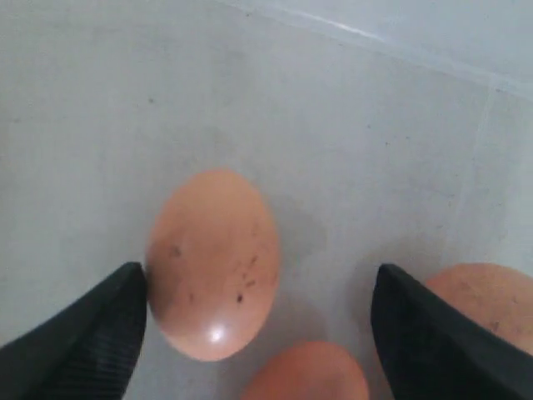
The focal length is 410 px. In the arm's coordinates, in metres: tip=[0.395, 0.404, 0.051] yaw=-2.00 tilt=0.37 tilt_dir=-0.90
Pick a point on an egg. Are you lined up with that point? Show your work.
Egg: pixel (211, 262)
Where the gripper would land: (261, 288)
Offset right in the picture ≈ -0.015 m
Offset up in the picture ≈ 0.009 m
Picture right, in the arm's axes = (cos(yaw), sin(yaw)) = (cos(-2.00), sin(-2.00)) = (-0.416, -0.909)
Picture up, in the arm's axes = (-sin(yaw), cos(yaw)) = (0.909, -0.416)
Move = offset right * picture right + offset up * picture up = -0.015 * (-0.416, -0.909) + 0.009 * (0.909, -0.416) = (0.014, 0.010) m
New position = tip + move = (0.395, 0.404) + (0.014, 0.010) = (0.409, 0.414) m
Length of the move = sqrt(0.014^2 + 0.010^2) = 0.017 m
Lined up (within 0.02 m)? 0.017 < 0.02, so yes
